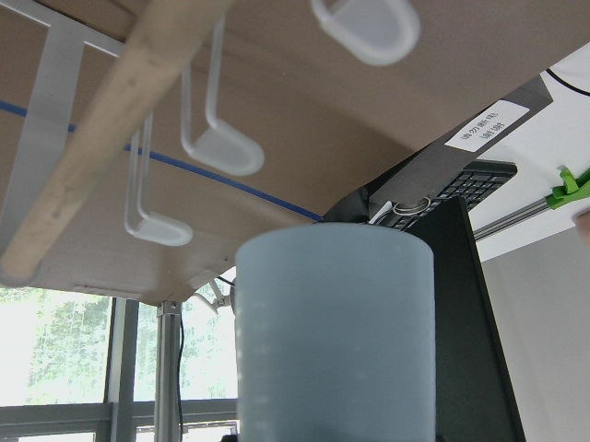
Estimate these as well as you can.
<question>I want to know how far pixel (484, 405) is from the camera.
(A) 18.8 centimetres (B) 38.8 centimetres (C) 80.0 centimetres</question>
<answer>B</answer>
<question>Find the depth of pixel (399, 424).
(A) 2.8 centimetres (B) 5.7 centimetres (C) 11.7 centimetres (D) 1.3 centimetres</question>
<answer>C</answer>
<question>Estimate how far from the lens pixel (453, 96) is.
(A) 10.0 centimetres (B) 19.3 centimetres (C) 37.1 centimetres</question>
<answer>C</answer>
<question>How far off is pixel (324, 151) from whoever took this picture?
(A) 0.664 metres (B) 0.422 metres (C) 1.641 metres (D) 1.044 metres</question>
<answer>B</answer>
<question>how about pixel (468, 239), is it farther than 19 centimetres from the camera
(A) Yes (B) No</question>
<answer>A</answer>
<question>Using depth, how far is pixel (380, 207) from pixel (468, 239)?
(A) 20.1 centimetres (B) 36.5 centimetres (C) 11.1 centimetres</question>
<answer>A</answer>
